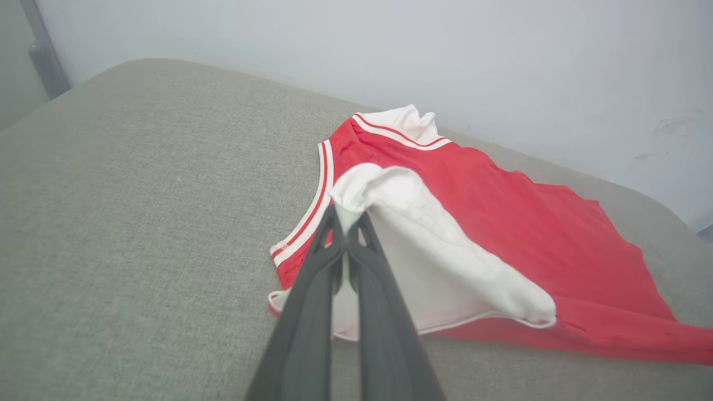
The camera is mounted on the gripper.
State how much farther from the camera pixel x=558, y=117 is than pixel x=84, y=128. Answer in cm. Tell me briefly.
Roughly 35.0 centimetres farther from the camera.
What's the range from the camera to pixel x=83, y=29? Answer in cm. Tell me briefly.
Maybe 57.1 centimetres.
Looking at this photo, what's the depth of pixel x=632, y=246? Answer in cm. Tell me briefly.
Pixel x=632, y=246 sits about 35.4 centimetres away.
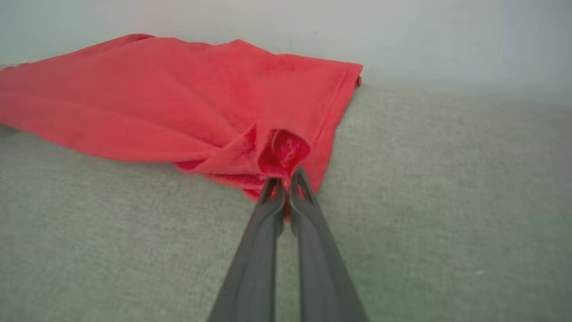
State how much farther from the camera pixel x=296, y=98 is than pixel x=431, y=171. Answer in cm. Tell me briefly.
Roughly 5.3 centimetres farther from the camera.
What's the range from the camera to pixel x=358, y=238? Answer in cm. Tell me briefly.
Maybe 12.0 centimetres.
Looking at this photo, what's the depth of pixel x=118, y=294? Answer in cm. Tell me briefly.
Pixel x=118, y=294 sits about 11.1 centimetres away.
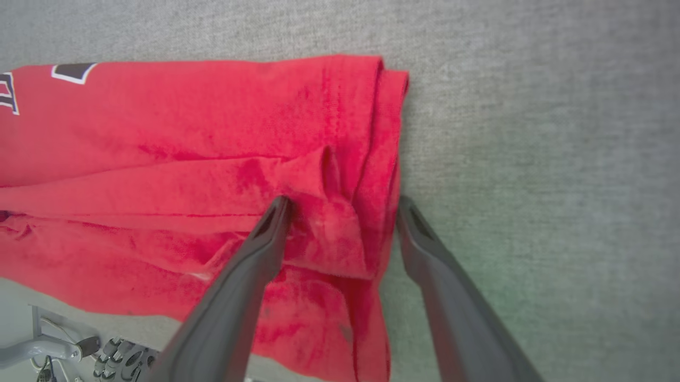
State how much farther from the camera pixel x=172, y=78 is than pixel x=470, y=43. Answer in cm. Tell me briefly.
Roughly 2.6 centimetres farther from the camera.
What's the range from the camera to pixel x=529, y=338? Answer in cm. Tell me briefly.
Maybe 8.9 centimetres.
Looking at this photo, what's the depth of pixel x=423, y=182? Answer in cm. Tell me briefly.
Pixel x=423, y=182 sits about 9.5 centimetres away.
